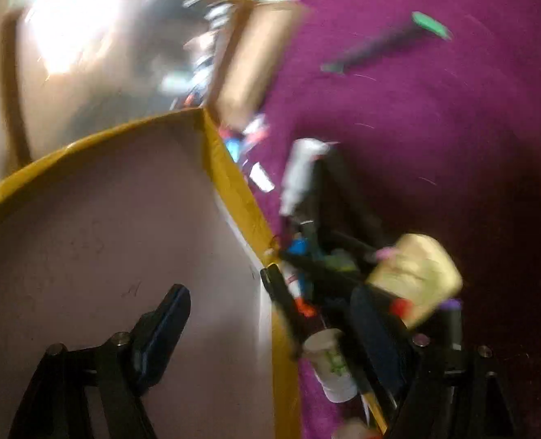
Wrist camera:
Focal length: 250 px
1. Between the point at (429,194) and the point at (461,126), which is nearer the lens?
The point at (461,126)
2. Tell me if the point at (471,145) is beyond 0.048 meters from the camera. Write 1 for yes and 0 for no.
1
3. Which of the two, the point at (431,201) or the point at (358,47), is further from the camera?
The point at (358,47)
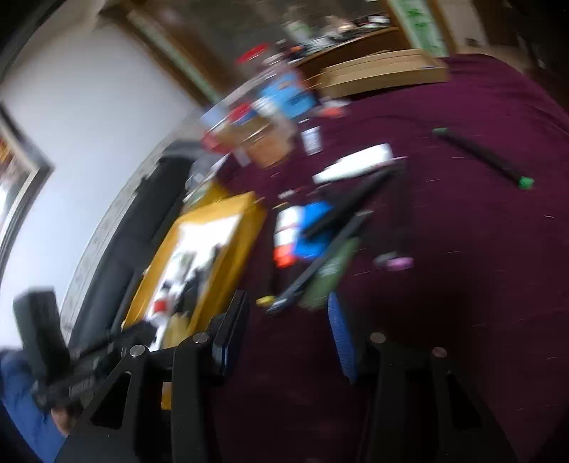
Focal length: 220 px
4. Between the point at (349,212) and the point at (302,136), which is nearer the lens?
The point at (349,212)
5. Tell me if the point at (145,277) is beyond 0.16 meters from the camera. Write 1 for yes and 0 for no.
1
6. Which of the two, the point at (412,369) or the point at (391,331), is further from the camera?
The point at (391,331)
